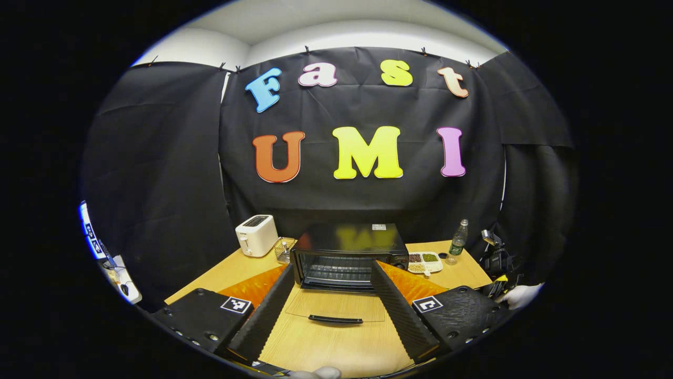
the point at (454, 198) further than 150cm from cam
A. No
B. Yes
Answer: A
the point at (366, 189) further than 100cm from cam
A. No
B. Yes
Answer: A
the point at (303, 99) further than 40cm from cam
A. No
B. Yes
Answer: B
